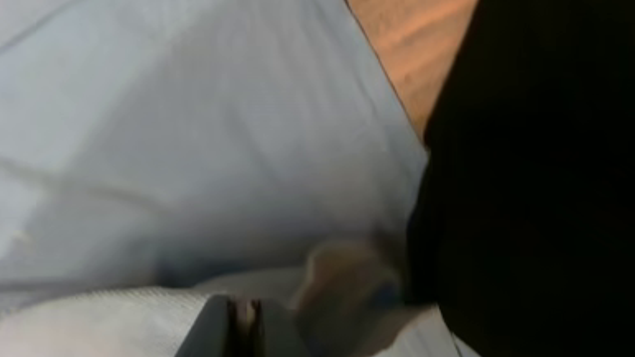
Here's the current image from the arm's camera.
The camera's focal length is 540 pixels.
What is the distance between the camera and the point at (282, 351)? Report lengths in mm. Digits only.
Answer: 73
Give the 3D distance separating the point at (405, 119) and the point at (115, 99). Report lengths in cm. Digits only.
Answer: 12.5
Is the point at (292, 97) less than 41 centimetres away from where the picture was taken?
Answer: yes
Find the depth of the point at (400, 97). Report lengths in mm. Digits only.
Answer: 195
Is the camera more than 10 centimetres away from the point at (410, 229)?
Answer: yes
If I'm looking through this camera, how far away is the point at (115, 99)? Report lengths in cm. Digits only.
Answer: 22.6
